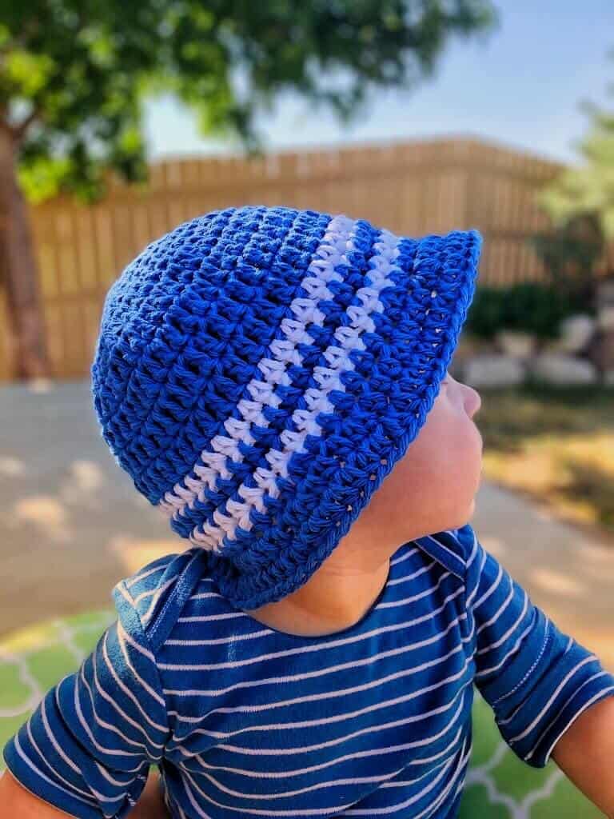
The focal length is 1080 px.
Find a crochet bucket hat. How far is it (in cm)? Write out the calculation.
Location: (275, 378)
Opposite edges: (170, 522), (380, 228)
Apparent size = √((380 - 170)² + (522 - 228)²) = 361 px
Physical size ≈ 15.5 cm
Depth = focal length · physical size / apparent size = 1080 · 15.5 / 361 = 46.4 cm
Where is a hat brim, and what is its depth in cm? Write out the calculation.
Location: (368, 420)
Opposite edges: (257, 607), (476, 233)
Apparent size = √((476 - 257)² + (607 - 233)²) = 433 px
Physical size ≈ 18.5 cm
Depth = focal length · physical size / apparent size = 1080 · 18.5 / 433 = 46.1 cm
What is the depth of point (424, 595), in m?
0.547
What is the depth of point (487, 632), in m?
0.561
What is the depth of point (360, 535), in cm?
48.8
